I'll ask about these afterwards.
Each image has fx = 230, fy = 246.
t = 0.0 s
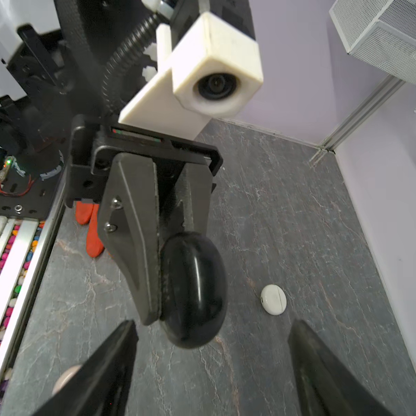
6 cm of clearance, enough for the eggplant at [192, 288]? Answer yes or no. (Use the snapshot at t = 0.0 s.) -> Yes.
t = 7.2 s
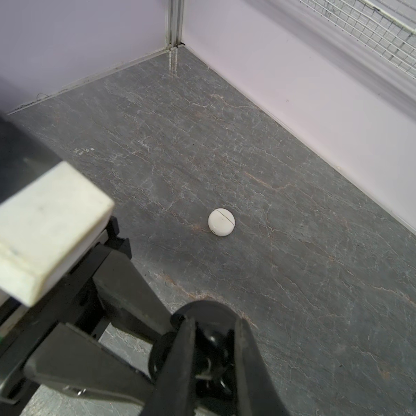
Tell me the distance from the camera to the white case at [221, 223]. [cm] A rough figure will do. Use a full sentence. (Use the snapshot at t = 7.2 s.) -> The white case at [221, 223] sits 42 cm from the camera.
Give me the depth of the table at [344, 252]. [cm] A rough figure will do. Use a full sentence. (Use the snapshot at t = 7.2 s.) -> The table at [344, 252] sits 47 cm from the camera.
